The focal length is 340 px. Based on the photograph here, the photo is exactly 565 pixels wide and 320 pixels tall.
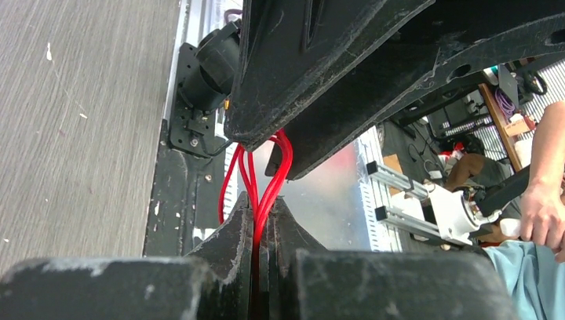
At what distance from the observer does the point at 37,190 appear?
1.086ft

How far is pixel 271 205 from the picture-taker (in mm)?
117

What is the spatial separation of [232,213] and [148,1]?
553 mm

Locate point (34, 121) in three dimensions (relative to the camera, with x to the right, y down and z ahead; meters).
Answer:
(-0.269, -0.041, 0.353)

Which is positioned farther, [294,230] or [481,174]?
[481,174]

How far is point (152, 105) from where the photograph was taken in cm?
46.9

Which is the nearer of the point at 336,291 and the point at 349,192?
the point at 336,291

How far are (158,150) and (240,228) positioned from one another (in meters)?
0.383

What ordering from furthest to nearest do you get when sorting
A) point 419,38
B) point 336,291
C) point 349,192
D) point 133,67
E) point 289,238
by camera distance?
1. point 349,192
2. point 133,67
3. point 419,38
4. point 289,238
5. point 336,291

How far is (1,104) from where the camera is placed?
33.7 centimetres

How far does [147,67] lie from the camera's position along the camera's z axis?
1.600 feet

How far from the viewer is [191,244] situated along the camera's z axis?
1.400 ft

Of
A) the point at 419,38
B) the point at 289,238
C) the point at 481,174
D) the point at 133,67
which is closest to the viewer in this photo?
the point at 289,238

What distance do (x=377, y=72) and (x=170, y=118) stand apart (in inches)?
15.84

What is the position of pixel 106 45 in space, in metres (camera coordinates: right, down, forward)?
(-0.243, -0.158, 0.453)

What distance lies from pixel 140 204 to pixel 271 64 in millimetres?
348

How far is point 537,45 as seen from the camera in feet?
0.400

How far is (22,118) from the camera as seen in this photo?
0.346 m

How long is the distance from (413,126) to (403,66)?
3.579 m

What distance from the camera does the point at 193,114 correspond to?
498 mm

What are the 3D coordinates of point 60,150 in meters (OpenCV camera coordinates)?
(-0.245, -0.010, 0.360)

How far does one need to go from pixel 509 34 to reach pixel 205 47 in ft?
1.179

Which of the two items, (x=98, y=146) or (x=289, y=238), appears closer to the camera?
(x=289, y=238)
